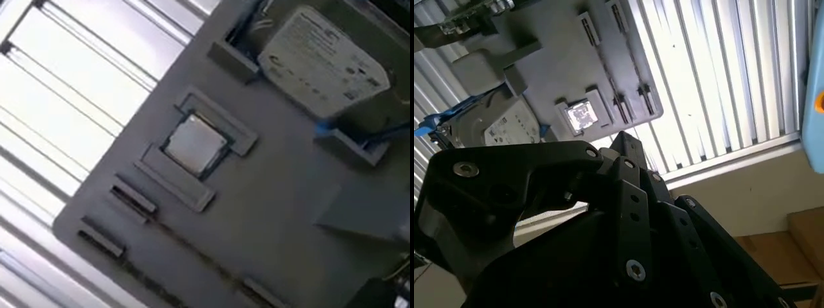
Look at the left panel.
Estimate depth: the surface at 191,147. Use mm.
356 mm
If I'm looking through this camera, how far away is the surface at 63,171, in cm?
36.1 cm
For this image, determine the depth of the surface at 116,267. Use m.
0.353 m
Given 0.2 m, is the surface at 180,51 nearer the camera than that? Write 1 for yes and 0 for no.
0
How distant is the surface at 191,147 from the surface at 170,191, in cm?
3.3 cm
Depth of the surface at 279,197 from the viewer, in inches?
14.5 in
